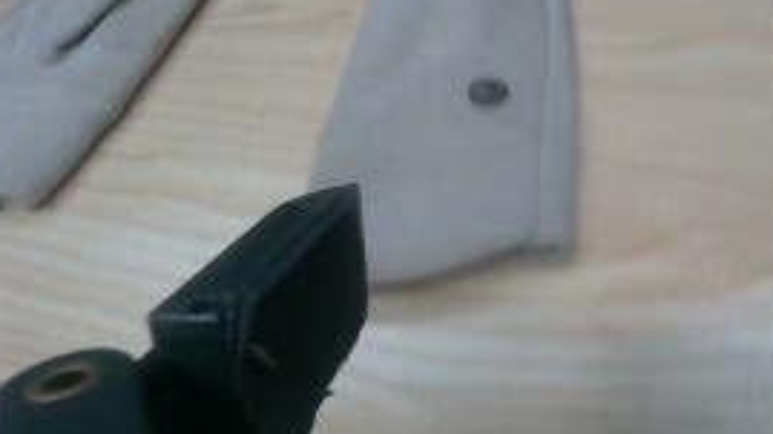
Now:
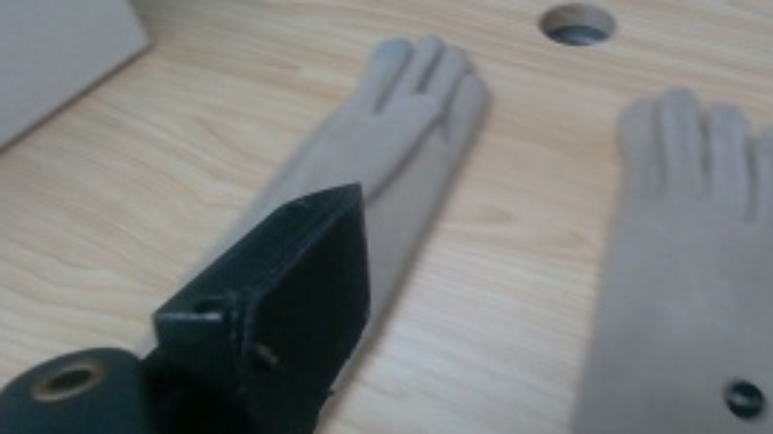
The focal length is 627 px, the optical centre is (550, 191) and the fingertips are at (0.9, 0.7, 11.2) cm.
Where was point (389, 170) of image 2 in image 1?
out of view
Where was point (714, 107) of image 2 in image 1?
out of view
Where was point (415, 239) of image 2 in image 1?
[169, 32]
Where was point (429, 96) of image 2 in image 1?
out of view
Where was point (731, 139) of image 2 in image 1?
out of view
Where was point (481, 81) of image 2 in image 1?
out of view
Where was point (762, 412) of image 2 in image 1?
[505, 99]
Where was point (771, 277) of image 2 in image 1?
[526, 1]
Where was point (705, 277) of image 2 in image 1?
[457, 7]
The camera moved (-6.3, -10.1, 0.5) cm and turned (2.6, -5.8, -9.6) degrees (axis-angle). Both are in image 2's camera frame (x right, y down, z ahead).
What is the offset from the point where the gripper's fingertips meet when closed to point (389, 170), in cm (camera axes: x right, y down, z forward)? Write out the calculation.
Same point in image 1: out of view, so can't triangulate
Estimated depth: about 29.5 cm
Right of the camera = (x - centre x) * depth / focal length = (389 - 550) * 29.5 / 627 = -7.6 cm
Down from the camera = (y - centre y) * depth / focal length = (170 - 191) * 29.5 / 627 = -1.0 cm
Offset = (right, down, depth) - fingertips = (-7.6, -1.0, 29.5) - (0.9, 0.7, 11.2) = (-8.5, -1.7, 18.3) cm
If I closed now, would that point be between the fingertips? no
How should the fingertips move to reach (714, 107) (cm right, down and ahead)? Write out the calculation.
Same point in image 1: out of view, so can't triangulate
Estimated depth: about 33.6 cm
Right of the camera = (x - centre x) * depth / focal length = (714 - 550) * 33.6 / 627 = 8.8 cm
Down from the camera = (y - centre y) * depth / focal length = (107 - 191) * 33.6 / 627 = -4.5 cm
Offset = (right, down, depth) - fingertips = (8.8, -4.5, 33.6) - (0.9, 0.7, 11.2) = (7.9, -5.2, 22.4) cm
If I closed now, would that point be between the fingertips? no
